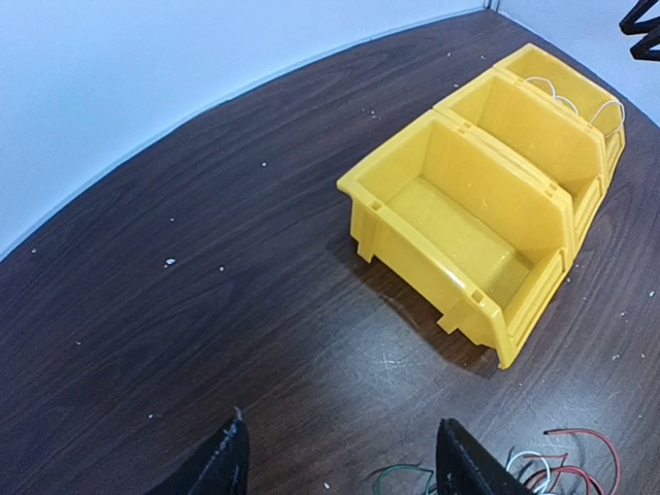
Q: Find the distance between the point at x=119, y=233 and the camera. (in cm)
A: Depth: 32.0 centimetres.
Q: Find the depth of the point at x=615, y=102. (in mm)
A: Maybe 303 millimetres.
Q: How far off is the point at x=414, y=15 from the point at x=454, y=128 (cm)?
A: approx 40.3 centimetres
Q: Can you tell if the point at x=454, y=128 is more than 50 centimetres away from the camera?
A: no
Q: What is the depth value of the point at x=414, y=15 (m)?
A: Roughly 0.505 metres from the viewpoint.
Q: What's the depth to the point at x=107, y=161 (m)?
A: The camera is 0.373 metres from the point at x=107, y=161.
